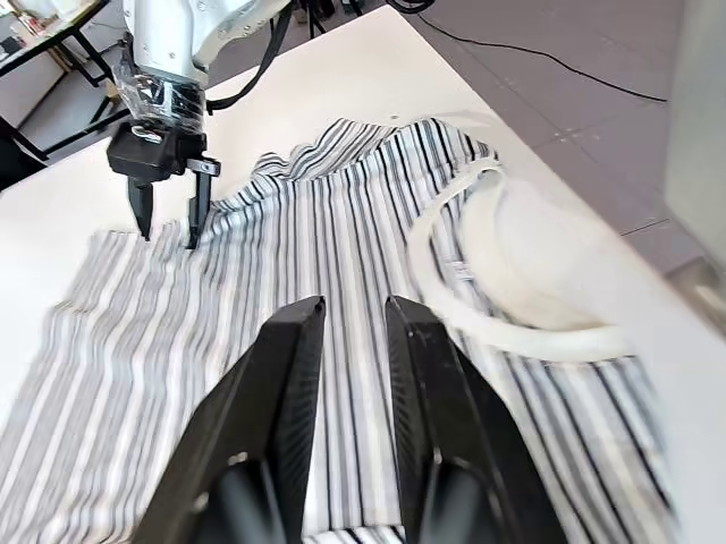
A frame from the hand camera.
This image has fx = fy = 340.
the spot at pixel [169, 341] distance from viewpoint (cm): 29.1
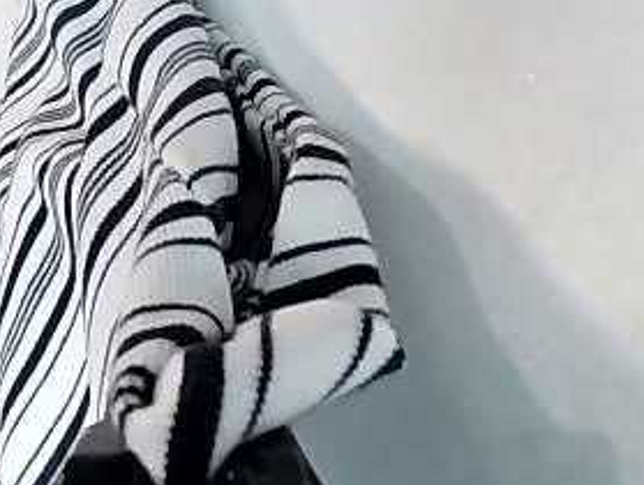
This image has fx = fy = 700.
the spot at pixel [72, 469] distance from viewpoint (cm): 6.1
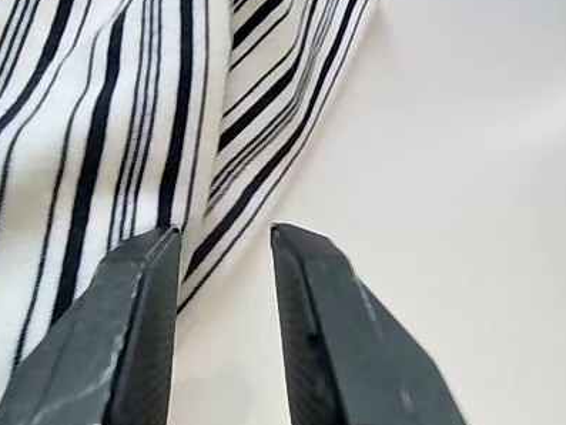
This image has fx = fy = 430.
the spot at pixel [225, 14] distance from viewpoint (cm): 13.6
